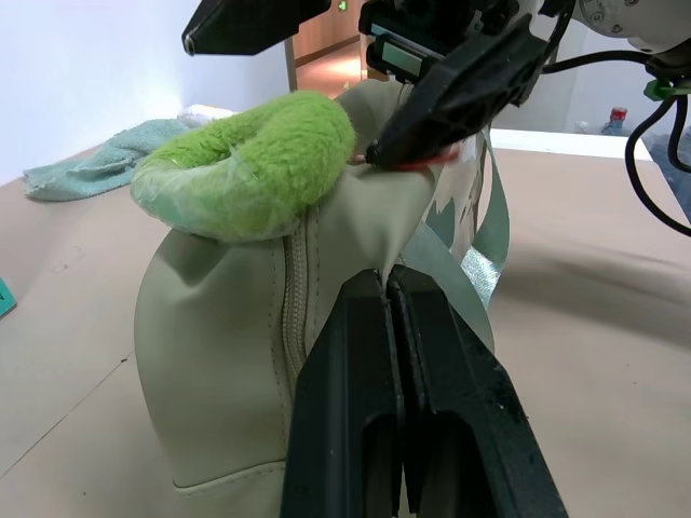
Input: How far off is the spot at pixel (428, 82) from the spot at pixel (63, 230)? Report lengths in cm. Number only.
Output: 45
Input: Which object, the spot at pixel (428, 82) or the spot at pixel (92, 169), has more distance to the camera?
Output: spot at pixel (92, 169)
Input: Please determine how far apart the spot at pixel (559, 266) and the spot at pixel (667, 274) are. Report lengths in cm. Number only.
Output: 8
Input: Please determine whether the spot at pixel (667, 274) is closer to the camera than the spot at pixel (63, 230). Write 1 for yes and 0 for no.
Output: 1
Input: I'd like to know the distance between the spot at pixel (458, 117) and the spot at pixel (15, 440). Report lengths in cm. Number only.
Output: 28
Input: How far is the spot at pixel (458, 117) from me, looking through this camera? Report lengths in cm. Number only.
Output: 11
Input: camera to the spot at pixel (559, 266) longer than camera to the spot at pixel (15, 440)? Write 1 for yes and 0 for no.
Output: 1
